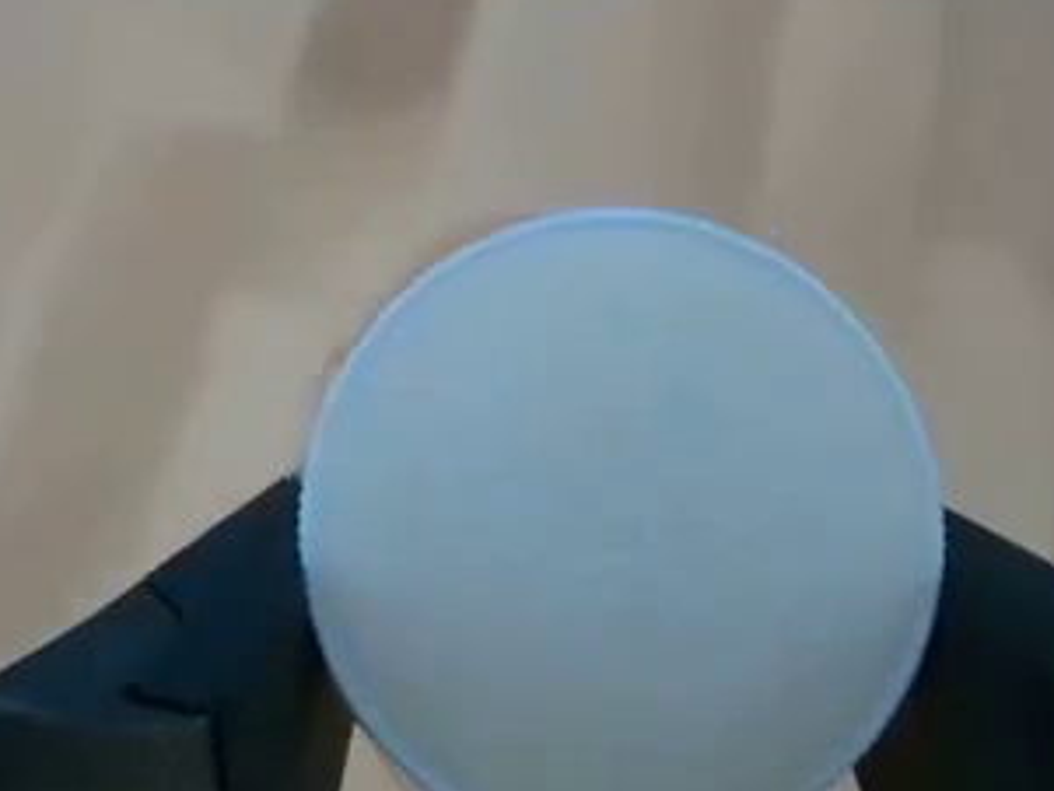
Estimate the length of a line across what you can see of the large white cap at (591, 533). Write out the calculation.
Physical span ≈ 4.5 cm
Endpoints: (302, 533), (940, 533)
Apparent span = 940 - 302 = 638 px
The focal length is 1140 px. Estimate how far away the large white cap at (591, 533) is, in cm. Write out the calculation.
Depth = focal length · physical span / apparent span = 1140 · 4.5 / 638 = 8.0 cm
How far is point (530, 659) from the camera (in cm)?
7.8
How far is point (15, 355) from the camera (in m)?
0.315
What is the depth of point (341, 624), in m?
0.079
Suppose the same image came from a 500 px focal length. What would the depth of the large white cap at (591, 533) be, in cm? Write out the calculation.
Depth = focal length · physical span / apparent span = 500 · 4.5 / 638 = 3.5 cm
